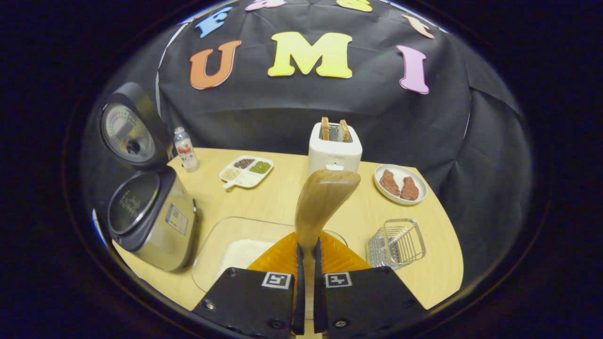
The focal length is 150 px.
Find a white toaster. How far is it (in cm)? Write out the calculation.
Pixel: (334, 150)
Edge pixels: (308, 149), (362, 149)
Size in pixels = 362 - 308 = 54 px
True size ≈ 12.3 cm
Depth = focal length · true size / size in pixels = 150 · 12.3 / 54 = 34.2 cm
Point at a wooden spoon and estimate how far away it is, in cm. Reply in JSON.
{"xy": [325, 197], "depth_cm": 8.6}
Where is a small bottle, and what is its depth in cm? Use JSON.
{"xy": [185, 149], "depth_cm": 41.7}
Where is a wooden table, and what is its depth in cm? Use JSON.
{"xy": [282, 197], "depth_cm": 41.4}
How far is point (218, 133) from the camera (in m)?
0.677
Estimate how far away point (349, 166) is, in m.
0.334
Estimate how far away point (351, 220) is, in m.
0.345
